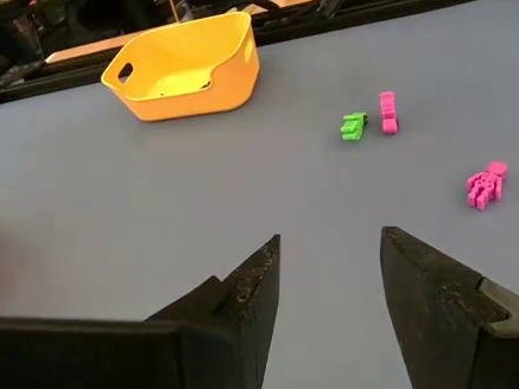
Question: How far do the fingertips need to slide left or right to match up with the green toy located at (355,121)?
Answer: right 4.4 cm

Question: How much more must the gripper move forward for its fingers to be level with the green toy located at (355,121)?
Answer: 20.3 cm

